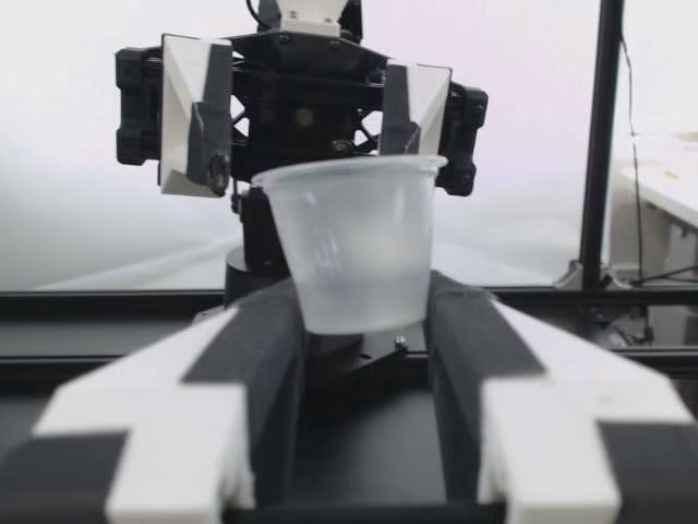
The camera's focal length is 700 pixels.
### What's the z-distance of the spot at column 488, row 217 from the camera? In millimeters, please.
882

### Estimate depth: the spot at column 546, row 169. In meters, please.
0.846

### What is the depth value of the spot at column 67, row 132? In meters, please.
0.846

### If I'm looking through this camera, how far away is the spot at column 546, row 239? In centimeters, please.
87.2

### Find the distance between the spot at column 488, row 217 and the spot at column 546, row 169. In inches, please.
3.7

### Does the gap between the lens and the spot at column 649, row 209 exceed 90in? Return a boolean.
false

